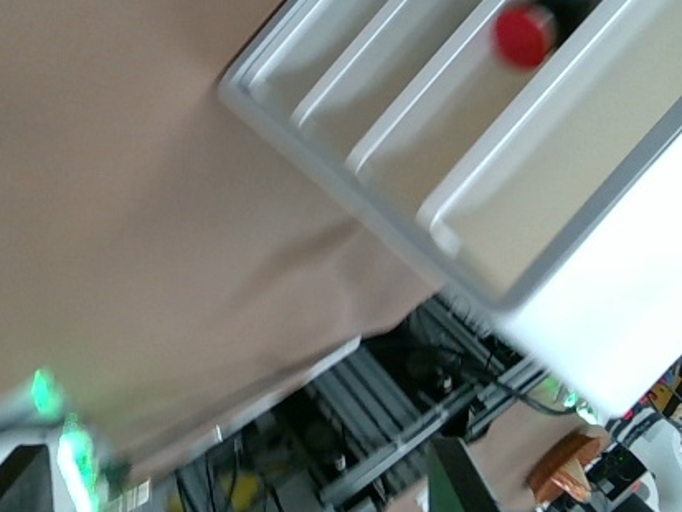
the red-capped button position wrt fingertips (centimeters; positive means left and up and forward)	(-15, +15, +23)
